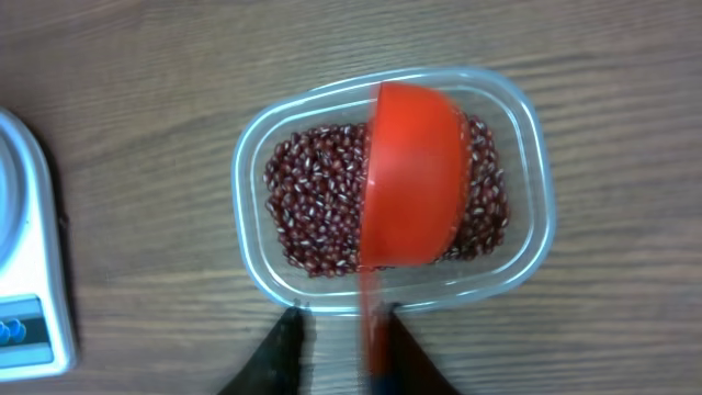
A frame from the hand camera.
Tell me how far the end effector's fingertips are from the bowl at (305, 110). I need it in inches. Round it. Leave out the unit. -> 5
